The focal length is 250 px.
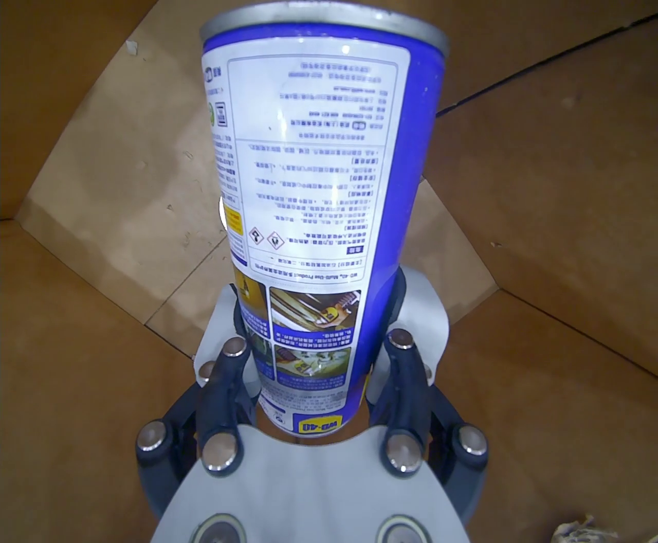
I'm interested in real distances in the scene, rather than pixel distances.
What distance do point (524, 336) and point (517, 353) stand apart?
13 millimetres

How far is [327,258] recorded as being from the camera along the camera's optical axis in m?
0.066

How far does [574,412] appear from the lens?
11.2 cm

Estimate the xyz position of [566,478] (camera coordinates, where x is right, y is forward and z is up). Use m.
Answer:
(0.109, 0.098, -0.091)

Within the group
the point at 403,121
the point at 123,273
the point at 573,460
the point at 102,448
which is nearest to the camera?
the point at 403,121

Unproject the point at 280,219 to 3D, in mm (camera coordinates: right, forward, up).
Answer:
(-10, 60, 13)

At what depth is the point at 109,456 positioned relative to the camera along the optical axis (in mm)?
127

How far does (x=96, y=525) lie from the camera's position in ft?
0.340

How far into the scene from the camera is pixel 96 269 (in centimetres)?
17.4

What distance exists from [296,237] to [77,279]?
206 millimetres

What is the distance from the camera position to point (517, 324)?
0.538ft

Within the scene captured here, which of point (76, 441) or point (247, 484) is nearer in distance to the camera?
point (247, 484)

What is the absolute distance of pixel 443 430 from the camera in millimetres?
71

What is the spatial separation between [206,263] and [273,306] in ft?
0.405

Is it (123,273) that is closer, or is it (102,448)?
(102,448)

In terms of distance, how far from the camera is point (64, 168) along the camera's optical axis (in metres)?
0.149

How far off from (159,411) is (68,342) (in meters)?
0.073

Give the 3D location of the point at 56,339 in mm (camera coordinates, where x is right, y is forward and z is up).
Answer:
(-161, 143, -40)

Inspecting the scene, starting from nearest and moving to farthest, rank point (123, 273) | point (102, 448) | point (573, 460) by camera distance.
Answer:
1. point (573, 460)
2. point (102, 448)
3. point (123, 273)

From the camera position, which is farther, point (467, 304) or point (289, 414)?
point (467, 304)

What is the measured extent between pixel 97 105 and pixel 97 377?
0.550 ft

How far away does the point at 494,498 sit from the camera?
0.112 meters

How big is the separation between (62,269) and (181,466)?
0.193m
